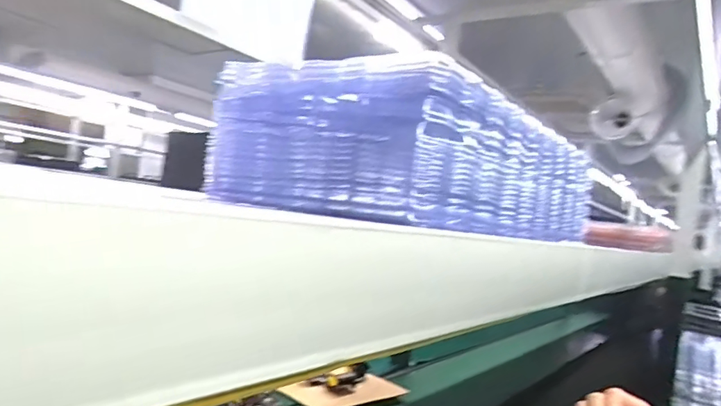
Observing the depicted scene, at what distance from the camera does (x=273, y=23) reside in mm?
1149

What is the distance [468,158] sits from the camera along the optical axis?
33.2cm

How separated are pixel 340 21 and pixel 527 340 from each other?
47.54 inches

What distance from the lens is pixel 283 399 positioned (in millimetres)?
1126

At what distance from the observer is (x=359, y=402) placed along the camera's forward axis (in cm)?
126.0

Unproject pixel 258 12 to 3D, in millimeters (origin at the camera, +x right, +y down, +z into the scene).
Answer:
(-233, -434, 1152)

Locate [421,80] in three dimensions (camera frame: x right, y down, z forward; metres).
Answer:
(0.037, -0.073, 0.304)

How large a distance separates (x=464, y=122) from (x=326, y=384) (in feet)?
3.42

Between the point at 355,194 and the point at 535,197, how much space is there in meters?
0.20

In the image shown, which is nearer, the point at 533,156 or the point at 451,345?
the point at 533,156

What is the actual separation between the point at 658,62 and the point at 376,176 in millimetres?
2203

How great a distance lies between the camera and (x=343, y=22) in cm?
170.9

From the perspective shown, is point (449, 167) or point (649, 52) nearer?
point (449, 167)

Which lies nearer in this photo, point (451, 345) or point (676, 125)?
point (451, 345)

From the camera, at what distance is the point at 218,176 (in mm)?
403

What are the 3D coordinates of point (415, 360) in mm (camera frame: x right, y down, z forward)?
(171, 488, 1569)

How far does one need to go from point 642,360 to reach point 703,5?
35.24 inches

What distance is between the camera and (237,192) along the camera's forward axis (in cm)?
39.4

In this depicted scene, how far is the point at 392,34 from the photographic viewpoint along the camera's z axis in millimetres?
1620

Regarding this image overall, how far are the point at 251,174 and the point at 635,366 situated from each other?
46.49 inches

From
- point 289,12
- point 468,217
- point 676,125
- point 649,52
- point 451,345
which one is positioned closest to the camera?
point 468,217

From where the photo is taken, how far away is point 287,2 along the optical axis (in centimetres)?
113.0

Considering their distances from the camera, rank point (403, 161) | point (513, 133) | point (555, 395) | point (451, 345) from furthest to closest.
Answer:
point (451, 345)
point (555, 395)
point (513, 133)
point (403, 161)
